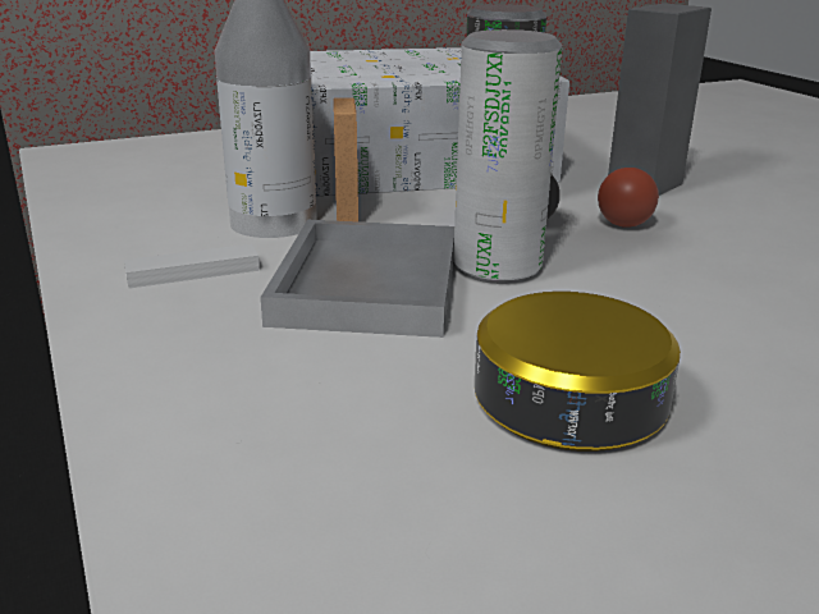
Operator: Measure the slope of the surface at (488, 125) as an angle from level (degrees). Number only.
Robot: 90
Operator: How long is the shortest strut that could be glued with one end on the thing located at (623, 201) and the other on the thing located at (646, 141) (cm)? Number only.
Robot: 4
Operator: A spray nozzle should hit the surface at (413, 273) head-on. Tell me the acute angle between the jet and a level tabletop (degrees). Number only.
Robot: 90
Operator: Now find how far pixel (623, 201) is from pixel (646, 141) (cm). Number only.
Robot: 9
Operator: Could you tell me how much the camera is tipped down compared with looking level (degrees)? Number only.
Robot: 26
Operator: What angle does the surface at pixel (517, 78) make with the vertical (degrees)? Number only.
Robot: 0
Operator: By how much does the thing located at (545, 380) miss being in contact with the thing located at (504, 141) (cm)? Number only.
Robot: 8
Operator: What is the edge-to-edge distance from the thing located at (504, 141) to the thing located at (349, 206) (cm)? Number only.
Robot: 8
